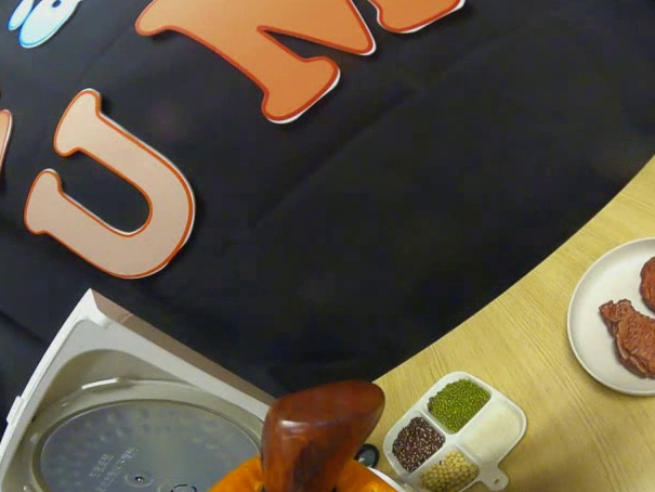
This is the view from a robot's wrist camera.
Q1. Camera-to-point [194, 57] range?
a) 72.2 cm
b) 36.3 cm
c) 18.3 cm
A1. b) 36.3 cm

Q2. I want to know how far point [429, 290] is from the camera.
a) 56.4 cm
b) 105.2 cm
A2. a) 56.4 cm

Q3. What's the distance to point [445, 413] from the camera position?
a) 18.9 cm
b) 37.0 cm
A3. b) 37.0 cm

